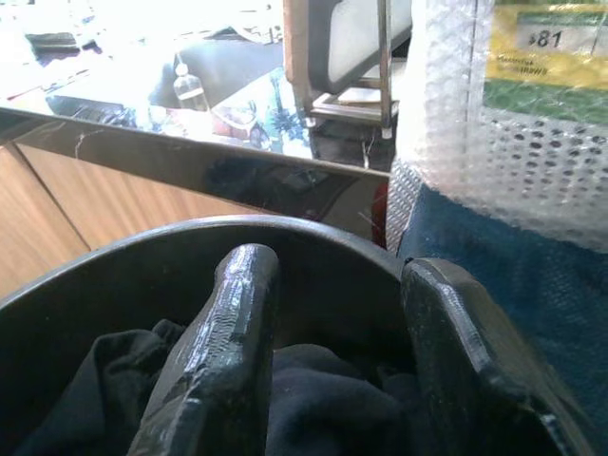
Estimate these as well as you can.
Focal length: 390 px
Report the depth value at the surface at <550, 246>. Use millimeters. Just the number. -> 213
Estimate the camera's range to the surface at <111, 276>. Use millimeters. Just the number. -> 233
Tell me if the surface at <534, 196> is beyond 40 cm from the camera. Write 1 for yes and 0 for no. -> 0
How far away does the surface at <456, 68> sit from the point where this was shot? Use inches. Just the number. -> 7.3
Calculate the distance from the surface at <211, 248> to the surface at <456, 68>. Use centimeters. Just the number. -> 16.8
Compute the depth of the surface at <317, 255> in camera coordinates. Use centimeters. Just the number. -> 23.0
